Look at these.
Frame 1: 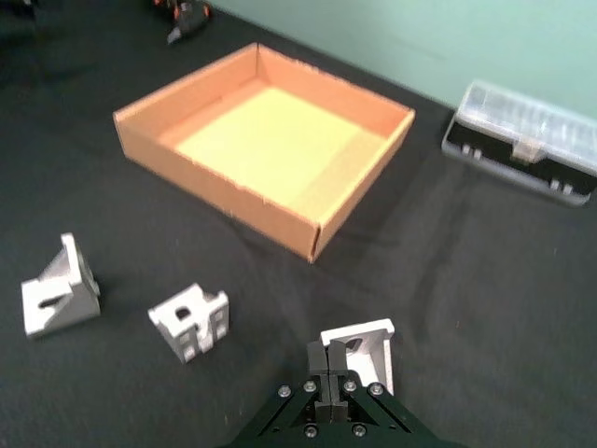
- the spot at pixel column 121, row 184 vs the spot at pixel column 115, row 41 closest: The spot at pixel column 121, row 184
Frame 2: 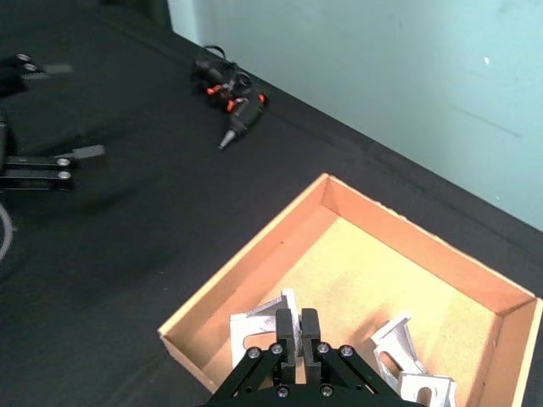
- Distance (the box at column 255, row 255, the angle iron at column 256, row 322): 10.7 centimetres
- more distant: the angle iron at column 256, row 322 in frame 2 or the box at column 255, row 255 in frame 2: The box
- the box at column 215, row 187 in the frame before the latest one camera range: 28.7 centimetres
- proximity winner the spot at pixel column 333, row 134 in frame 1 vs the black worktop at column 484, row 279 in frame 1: The black worktop at column 484, row 279 in frame 1
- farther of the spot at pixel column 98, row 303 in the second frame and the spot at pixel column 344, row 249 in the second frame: The spot at pixel column 344, row 249 in the second frame
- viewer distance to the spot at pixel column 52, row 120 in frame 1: 34.8 centimetres
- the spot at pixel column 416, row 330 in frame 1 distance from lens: 25.7 centimetres
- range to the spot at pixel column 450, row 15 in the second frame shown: 52.7 centimetres
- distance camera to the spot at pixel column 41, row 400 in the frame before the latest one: 19.6 centimetres
